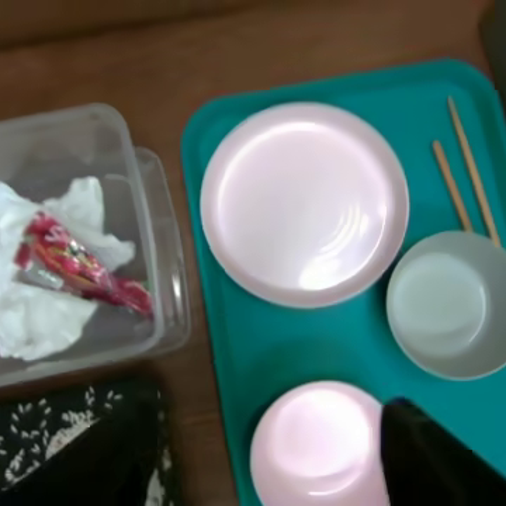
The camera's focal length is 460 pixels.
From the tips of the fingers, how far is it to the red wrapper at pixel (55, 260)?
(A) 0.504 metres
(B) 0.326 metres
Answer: B
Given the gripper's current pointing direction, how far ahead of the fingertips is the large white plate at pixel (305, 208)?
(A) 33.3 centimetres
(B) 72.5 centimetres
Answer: A
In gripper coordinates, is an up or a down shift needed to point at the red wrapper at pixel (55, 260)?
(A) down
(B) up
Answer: A
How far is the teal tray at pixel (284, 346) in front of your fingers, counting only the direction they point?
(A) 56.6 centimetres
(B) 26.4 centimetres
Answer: B
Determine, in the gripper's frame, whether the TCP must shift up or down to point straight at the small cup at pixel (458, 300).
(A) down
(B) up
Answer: A
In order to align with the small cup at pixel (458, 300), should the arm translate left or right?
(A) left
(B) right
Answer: B
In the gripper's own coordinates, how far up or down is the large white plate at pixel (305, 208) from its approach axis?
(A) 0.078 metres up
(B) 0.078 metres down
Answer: B
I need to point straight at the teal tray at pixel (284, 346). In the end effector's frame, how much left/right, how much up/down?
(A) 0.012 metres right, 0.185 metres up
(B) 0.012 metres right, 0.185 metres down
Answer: B
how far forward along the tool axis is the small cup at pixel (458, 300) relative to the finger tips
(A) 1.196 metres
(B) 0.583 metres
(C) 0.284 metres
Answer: C
